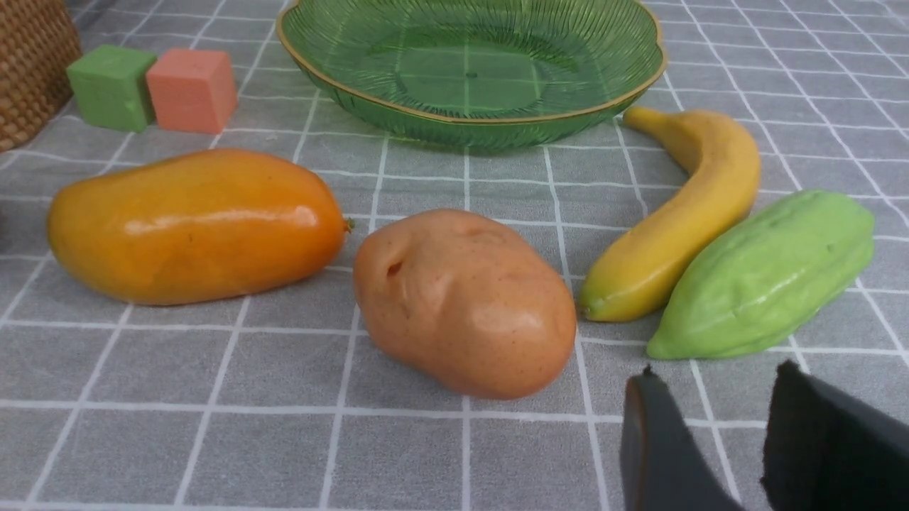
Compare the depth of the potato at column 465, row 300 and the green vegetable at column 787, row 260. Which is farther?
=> the green vegetable
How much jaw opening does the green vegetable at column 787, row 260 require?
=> roughly 0.048 m
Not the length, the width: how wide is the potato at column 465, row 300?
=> roughly 0.088 m
